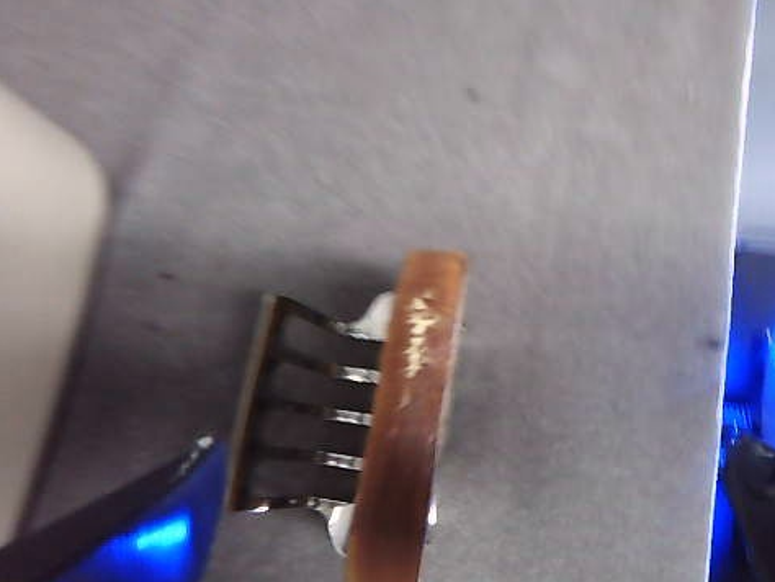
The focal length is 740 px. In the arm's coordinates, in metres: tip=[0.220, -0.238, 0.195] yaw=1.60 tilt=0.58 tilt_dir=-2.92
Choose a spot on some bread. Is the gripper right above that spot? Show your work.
Bread: at (412, 424)
Where the gripper would land: (535, 466)
Error right in the picture ~ -0.023 m
Error up in the picture ~ 0.010 m
Picture right, in the arm's axes = (cos(yaw), sin(yaw)) = (cos(1.60), sin(1.60)) = (-0.029, 1.000)
Picture up, in the arm's axes = (-sin(yaw), cos(yaw)) = (-1.000, -0.029)
Move = error right * picture right + error up * picture up = -0.023 * (-0.029, 1.000) + 0.010 * (-1.000, -0.029) = (-0.009, -0.023) m
Target = tip + move = (0.220, -0.238) + (-0.009, -0.023) = (0.211, -0.261) m
Length of the move = sqrt((-0.009)**2 + (-0.023)**2) = 0.025 m
Lined up (within 0.02 m)? 0.025 >= 0.02, so no
